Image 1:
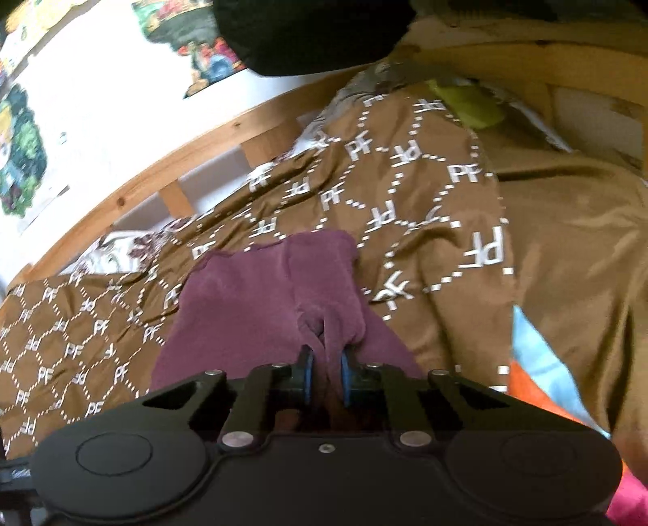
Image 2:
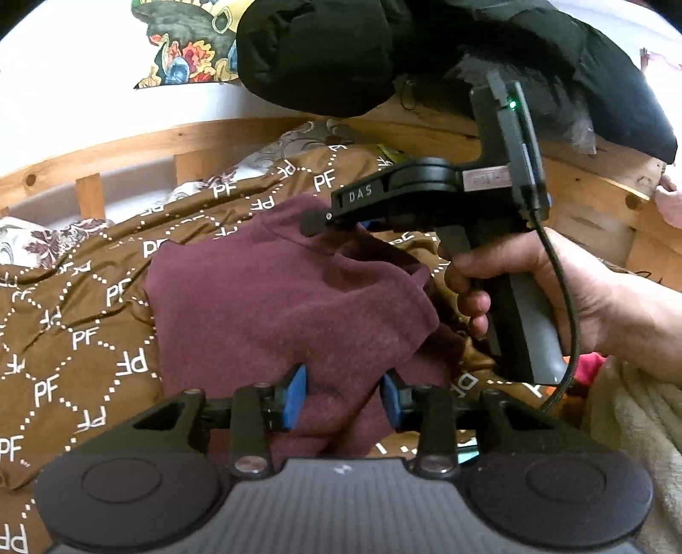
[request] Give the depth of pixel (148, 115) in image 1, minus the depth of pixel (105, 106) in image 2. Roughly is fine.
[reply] 118 millimeters
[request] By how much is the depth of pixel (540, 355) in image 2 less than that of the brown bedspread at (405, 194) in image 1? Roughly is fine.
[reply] 131 millimeters
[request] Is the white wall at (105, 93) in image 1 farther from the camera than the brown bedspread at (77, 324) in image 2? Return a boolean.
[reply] true
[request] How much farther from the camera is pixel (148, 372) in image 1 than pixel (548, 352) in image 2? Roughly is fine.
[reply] 166 millimeters
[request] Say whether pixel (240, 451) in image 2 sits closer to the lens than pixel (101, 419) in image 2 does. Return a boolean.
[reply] true
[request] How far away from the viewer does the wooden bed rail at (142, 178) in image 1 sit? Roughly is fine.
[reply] approximately 497 millimeters
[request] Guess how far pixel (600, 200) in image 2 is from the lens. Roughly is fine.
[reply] approximately 350 millimeters
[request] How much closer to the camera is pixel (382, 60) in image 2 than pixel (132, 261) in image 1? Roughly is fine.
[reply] 165 millimeters
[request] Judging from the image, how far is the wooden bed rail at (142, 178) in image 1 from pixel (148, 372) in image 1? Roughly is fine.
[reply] approximately 392 millimeters
